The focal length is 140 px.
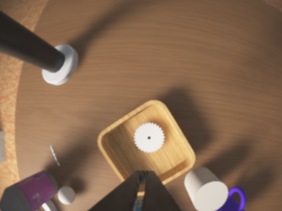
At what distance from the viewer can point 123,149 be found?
247 mm

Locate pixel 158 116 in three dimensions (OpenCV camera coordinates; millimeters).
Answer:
(31, 19, 247)

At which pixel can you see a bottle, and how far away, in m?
(25, 197), 0.159 m

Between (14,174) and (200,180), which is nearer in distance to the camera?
(200,180)

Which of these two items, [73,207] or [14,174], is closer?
[73,207]

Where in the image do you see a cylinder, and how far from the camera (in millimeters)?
(205, 190), 163 millimeters

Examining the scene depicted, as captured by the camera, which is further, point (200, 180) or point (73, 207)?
point (73, 207)

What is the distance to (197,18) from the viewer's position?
0.263 metres

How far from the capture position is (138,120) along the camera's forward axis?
0.249 meters

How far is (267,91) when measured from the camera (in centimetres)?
23.2

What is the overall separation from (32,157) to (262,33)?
0.672 meters

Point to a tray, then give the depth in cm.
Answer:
[135,158], 24.3 cm

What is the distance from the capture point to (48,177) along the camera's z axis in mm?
244

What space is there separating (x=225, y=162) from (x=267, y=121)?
0.141m

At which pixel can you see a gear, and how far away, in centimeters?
(147,142), 23.4 centimeters

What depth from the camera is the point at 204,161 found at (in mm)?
233

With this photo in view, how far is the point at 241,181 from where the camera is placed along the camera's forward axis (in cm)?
21.9

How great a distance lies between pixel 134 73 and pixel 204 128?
0.165 meters

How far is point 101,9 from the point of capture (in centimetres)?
28.7

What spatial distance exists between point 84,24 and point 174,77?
0.247m

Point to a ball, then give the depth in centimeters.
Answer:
(66, 195), 21.9 centimeters

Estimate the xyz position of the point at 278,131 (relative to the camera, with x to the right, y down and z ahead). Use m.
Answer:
(0.323, 0.048, 0.219)
